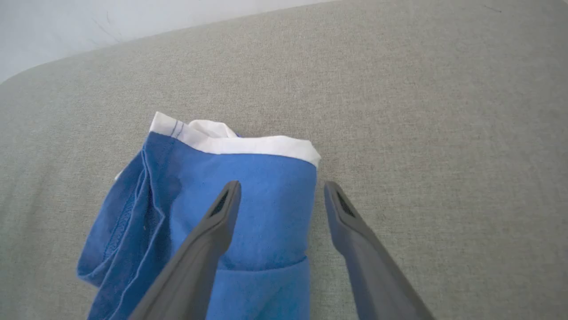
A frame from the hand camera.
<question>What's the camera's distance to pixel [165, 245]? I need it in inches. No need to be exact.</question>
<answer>Roughly 7 inches from the viewpoint.</answer>
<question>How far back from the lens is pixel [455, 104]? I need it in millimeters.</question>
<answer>The depth is 192 millimeters.</answer>
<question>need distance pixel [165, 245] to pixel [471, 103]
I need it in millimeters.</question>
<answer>About 283 millimeters, straight-line.</answer>
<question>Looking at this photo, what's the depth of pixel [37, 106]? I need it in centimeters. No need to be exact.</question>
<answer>Its depth is about 33 centimeters.</answer>
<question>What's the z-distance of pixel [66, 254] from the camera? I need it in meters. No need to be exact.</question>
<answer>The depth is 0.20 meters.</answer>
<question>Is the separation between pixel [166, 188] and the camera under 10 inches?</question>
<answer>Yes.</answer>
